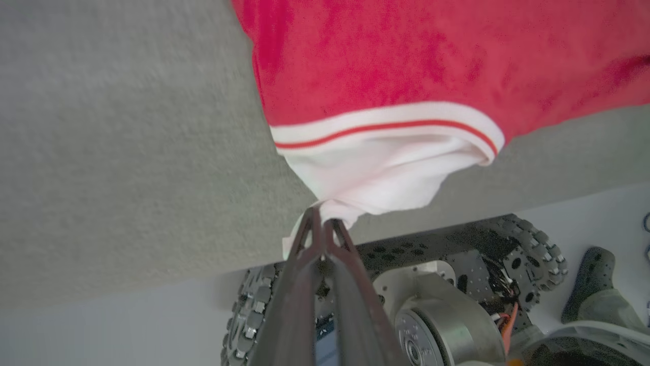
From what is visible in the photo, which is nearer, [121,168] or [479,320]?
[121,168]

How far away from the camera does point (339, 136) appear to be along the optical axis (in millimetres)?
136

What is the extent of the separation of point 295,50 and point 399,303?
1.381ft

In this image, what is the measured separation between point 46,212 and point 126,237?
45 mm

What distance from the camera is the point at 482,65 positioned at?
14.8 centimetres

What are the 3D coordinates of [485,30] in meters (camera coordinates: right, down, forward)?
(0.097, -0.085, 0.146)

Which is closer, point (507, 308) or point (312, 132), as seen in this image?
point (312, 132)

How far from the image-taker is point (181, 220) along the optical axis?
0.501 ft

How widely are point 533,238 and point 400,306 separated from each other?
313 millimetres

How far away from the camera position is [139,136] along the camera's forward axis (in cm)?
13.3

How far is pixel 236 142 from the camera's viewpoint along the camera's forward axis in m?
0.144

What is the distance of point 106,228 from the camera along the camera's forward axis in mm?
145

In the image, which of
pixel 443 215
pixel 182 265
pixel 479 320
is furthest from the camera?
pixel 479 320

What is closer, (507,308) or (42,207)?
(42,207)

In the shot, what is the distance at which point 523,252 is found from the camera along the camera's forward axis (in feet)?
1.588

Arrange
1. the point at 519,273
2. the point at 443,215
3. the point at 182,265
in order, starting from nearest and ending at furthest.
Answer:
the point at 182,265
the point at 443,215
the point at 519,273

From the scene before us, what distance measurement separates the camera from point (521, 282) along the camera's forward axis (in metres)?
0.494

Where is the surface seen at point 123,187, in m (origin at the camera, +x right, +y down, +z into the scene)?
(-0.114, 0.008, 0.141)

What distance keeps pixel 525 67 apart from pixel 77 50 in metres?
0.247

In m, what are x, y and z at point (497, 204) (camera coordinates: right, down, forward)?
(0.163, 0.029, 0.229)

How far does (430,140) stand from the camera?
144 millimetres

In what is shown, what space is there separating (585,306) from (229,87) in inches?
46.44
